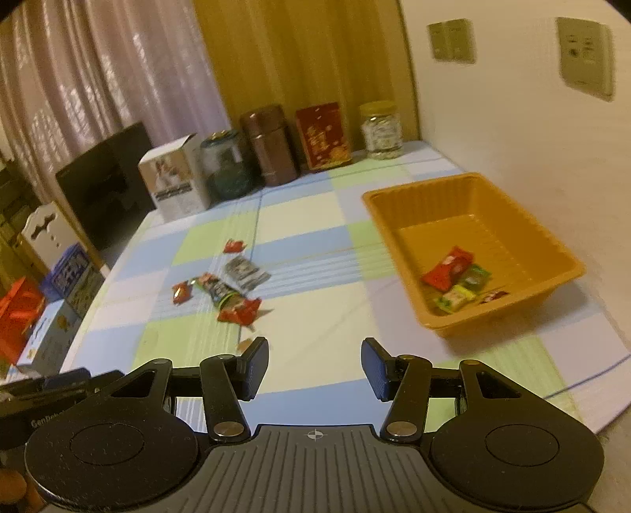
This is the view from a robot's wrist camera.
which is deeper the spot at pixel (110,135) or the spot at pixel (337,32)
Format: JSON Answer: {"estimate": "spot at pixel (110,135)"}
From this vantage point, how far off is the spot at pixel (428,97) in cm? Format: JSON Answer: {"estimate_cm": 60.8}
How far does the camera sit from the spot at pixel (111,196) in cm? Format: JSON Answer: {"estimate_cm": 81.9}
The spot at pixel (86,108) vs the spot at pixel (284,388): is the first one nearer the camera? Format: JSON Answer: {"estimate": false}
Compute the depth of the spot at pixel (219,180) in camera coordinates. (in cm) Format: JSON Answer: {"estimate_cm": 67.8}
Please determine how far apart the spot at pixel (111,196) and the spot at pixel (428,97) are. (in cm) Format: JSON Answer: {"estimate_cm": 102.9}
